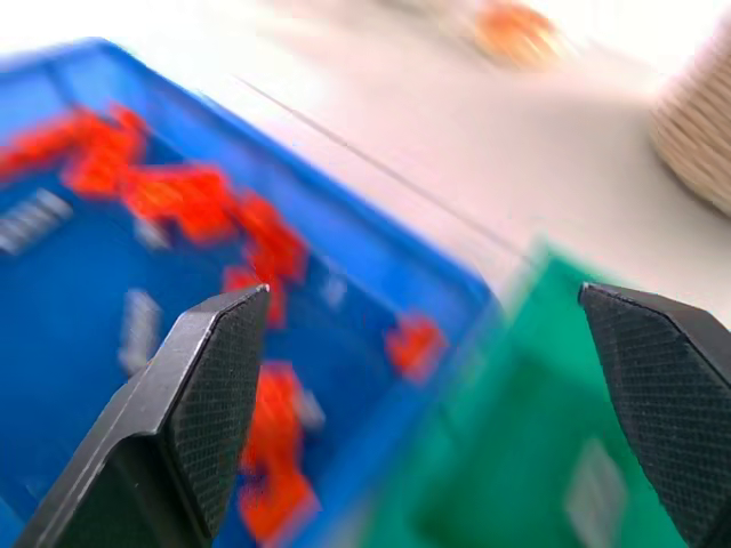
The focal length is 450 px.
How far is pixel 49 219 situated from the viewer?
0.887ft

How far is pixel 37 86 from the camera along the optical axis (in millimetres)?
284

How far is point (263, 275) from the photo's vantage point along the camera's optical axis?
26.4cm

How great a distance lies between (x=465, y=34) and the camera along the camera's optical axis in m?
0.533

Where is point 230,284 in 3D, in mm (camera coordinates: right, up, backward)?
(-74, -6, -259)

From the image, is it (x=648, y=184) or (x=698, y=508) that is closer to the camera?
(x=698, y=508)

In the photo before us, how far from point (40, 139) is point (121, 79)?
6.7 cm

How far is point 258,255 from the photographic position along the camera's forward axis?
26.9 centimetres

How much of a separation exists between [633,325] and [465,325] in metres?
0.121

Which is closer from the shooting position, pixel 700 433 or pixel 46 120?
pixel 700 433

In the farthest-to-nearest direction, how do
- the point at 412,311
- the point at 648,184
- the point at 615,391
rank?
1. the point at 648,184
2. the point at 412,311
3. the point at 615,391

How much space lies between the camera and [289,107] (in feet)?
1.333

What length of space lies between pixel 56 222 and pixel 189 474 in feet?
0.886

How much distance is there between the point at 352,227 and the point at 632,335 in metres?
0.175

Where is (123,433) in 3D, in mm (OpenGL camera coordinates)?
(-30, -20, -56)

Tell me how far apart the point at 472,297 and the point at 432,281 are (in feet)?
0.079

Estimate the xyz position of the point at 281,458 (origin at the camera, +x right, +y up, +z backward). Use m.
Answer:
(-0.033, -0.079, -0.191)

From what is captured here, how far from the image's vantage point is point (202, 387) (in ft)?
0.216

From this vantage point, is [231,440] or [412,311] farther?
[412,311]

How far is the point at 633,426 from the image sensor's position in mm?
82

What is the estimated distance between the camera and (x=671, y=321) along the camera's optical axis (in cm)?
7.3

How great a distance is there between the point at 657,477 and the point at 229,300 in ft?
0.265

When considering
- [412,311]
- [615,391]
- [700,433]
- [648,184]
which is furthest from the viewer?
[648,184]
